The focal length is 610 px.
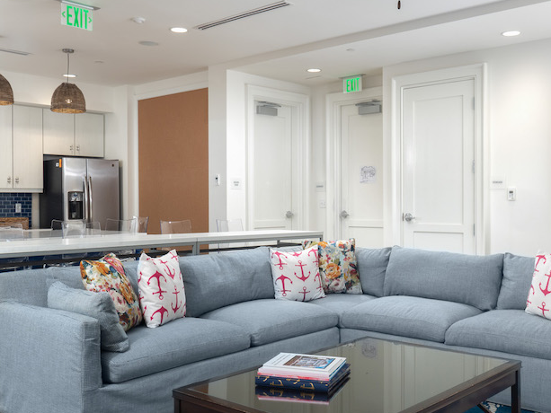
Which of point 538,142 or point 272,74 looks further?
point 272,74

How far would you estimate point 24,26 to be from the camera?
5.58 meters

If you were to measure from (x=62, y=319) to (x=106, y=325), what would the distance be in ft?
0.65

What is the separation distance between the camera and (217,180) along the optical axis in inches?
277

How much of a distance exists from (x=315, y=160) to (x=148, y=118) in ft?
7.50

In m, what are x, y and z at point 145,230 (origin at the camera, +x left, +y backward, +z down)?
(1.31, -6.24, 0.25)

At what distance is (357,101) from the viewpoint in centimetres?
735

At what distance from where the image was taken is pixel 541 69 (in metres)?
5.42

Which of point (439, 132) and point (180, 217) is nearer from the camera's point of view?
point (439, 132)

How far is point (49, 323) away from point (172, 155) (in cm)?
505

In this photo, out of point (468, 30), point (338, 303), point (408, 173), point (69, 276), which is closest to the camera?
point (69, 276)

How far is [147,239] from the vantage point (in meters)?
4.19

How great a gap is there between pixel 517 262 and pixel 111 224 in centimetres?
472

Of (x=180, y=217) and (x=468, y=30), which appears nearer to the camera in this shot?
(x=468, y=30)

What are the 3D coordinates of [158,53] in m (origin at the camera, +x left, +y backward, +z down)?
(1.20, -6.51, -1.58)

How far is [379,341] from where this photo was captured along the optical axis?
3.05 m

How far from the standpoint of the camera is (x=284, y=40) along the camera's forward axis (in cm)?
595

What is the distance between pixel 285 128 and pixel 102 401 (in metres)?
5.19

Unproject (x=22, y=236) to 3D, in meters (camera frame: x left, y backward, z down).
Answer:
(2.15, -5.35, 0.26)

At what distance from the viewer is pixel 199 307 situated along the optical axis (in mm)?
3802

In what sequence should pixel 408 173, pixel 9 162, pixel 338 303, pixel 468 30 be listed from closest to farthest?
pixel 338 303
pixel 468 30
pixel 408 173
pixel 9 162

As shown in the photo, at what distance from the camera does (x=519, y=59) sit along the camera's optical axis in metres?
5.56

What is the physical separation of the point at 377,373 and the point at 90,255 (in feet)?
8.91
